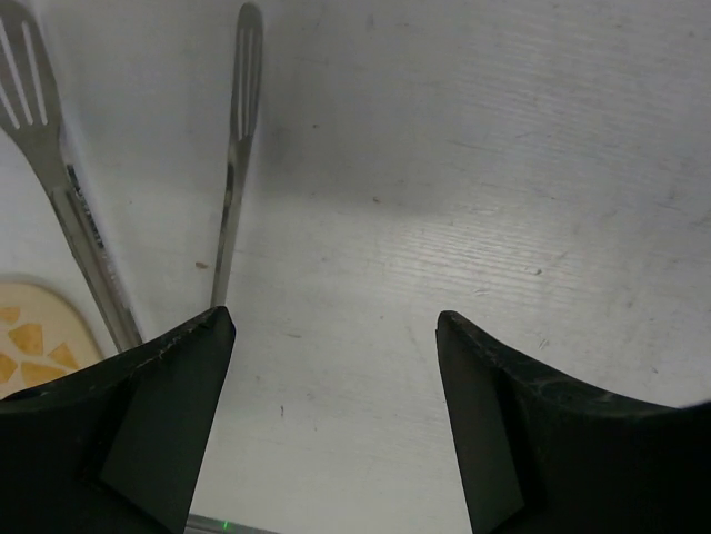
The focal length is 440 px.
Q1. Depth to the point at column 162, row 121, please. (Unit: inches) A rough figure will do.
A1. It's about 9 in away.

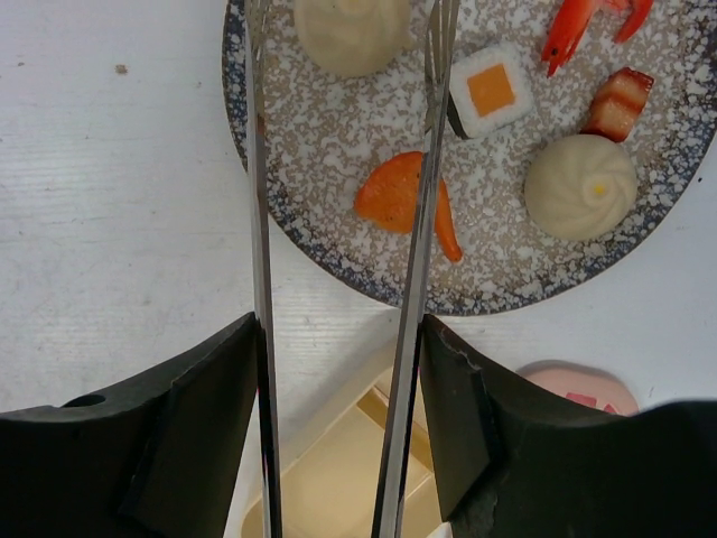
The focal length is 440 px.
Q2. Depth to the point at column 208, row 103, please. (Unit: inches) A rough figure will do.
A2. It's about 10 in away.

